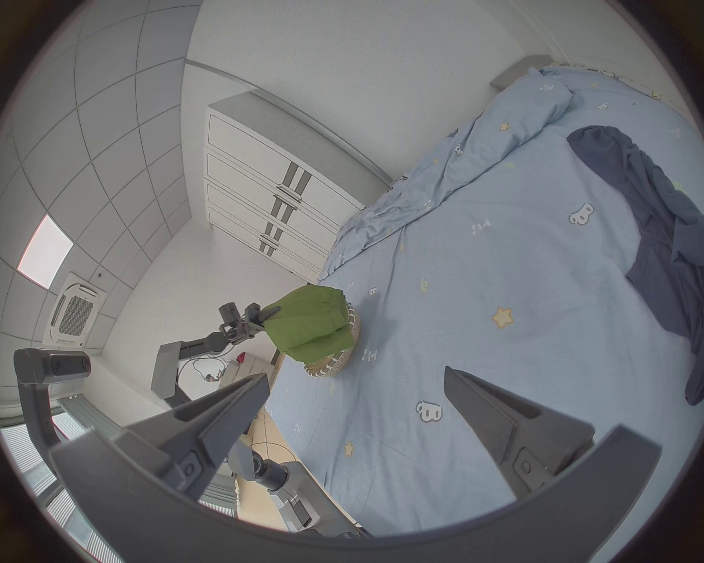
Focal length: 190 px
Looking through the camera, the point at x=320, y=144 is about 4 feet away.
The point at x=247, y=364 is at a depth of 9 feet.
Measured in 3D, the distance from the point at x=279, y=451 to the point at x=320, y=144 is 10 feet.
The scene depth at the point at x=435, y=381 is 1 foot.
The camera sees the point at x=279, y=451 at a depth of 5 feet.
